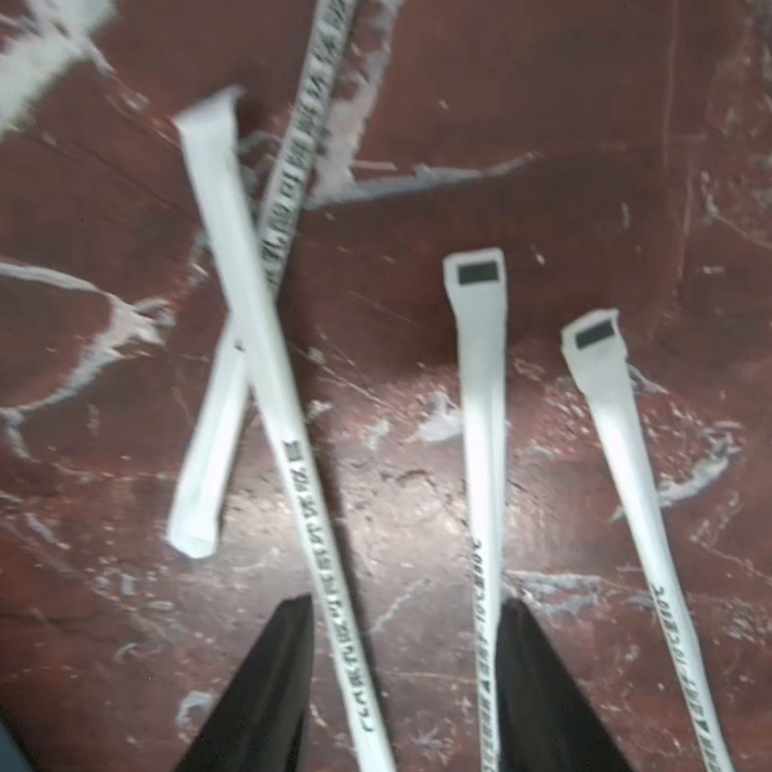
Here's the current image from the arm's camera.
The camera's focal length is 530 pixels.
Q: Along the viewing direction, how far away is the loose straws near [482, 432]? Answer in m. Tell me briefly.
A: It's 0.142 m away.
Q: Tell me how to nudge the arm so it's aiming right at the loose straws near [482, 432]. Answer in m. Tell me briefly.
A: Slide 0.021 m right and 0.001 m up.
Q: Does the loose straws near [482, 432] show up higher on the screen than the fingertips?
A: Yes.
